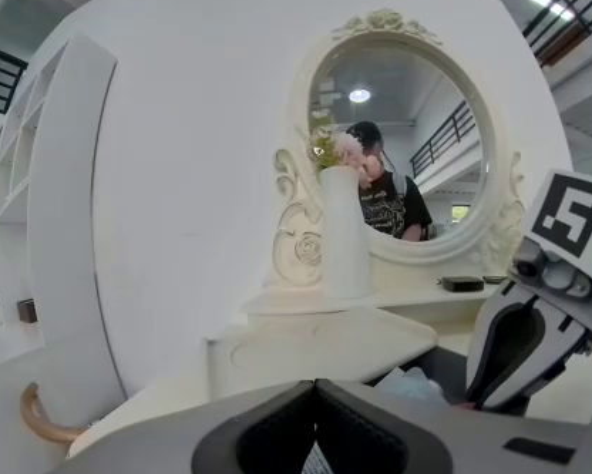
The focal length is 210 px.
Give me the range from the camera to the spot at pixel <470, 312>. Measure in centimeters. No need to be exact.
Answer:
37
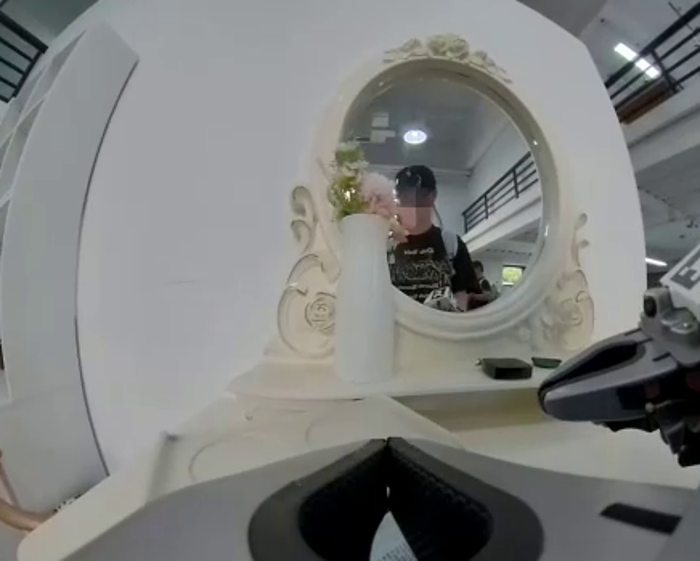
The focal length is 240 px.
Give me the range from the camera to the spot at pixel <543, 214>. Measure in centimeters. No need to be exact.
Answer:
43
